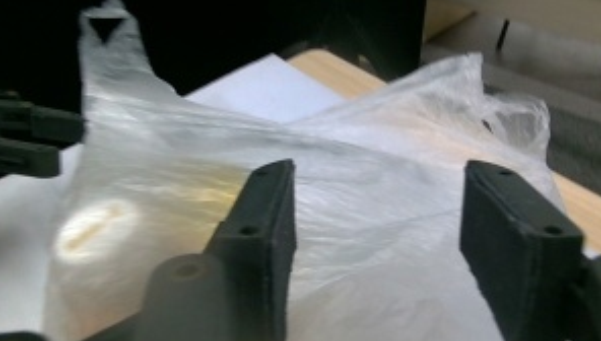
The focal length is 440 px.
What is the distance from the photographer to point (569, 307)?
0.066 meters

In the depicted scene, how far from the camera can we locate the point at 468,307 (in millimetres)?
281

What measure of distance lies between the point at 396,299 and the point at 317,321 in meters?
0.055

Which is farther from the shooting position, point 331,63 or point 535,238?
point 331,63

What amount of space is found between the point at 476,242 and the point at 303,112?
39.7 cm

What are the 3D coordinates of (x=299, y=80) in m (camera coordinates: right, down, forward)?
(0.000, -0.108, 0.531)

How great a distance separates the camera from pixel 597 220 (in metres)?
0.331

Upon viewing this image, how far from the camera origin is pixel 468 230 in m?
0.094

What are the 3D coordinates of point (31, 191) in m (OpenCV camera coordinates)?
(-0.264, 0.021, 0.459)

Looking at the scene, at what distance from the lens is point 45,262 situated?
383 mm

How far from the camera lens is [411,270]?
30.6 cm

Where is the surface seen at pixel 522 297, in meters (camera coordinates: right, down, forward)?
(0.036, 0.021, 0.068)

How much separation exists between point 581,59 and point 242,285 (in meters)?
2.027

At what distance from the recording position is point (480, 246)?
8.7 centimetres

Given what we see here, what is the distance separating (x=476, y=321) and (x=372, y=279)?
7.3 centimetres

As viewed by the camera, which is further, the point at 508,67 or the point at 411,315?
the point at 508,67

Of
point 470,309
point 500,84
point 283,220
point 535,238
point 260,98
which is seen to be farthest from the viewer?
point 500,84

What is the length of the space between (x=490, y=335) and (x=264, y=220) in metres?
0.243

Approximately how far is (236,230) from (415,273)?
25.3cm

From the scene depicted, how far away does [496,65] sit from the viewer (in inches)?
69.41

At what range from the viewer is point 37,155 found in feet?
1.076

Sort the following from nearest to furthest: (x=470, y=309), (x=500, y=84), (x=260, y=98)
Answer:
1. (x=470, y=309)
2. (x=260, y=98)
3. (x=500, y=84)

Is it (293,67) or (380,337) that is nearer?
(380,337)
